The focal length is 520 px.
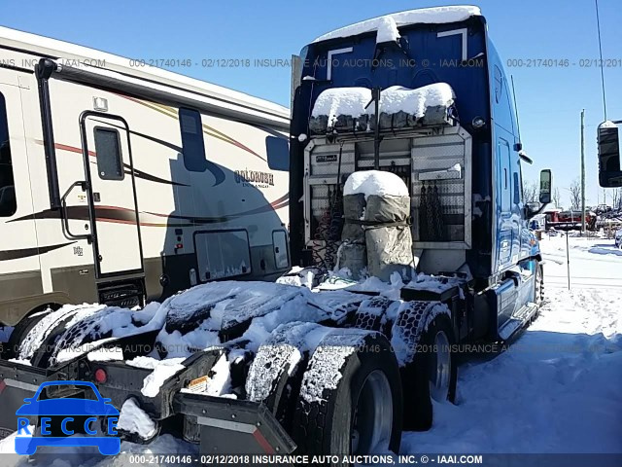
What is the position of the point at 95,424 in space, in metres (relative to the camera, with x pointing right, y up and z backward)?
(-1.31, -1.16, -3.17)

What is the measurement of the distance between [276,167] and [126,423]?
22.5ft

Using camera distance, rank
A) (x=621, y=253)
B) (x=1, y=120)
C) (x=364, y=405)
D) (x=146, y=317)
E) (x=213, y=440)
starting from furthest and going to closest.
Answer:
(x=621, y=253)
(x=1, y=120)
(x=146, y=317)
(x=364, y=405)
(x=213, y=440)

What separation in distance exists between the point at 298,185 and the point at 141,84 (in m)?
2.30

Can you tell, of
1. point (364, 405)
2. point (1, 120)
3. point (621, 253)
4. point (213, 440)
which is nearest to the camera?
point (213, 440)

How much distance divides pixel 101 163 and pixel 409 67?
12.0ft

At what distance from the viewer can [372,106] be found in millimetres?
5621

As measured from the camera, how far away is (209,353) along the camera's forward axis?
2.96 meters

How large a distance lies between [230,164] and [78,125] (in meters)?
2.68

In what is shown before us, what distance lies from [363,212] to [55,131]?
129 inches

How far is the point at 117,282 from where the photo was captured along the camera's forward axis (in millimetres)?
5980

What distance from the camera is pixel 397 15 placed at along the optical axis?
597 cm

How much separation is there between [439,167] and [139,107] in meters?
3.73

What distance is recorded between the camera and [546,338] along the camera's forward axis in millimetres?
6914

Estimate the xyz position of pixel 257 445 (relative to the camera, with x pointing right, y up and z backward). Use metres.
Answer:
(-0.26, -1.00, -2.47)

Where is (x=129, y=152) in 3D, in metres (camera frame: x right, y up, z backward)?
(-2.18, 0.97, -6.25)

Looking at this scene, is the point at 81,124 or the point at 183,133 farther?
the point at 183,133

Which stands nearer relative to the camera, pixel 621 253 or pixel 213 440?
pixel 213 440

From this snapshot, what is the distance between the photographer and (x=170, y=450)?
2943mm

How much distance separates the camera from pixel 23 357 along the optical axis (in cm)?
368

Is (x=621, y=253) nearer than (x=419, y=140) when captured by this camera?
No

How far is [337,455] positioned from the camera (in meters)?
2.72

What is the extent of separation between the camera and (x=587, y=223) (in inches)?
1469
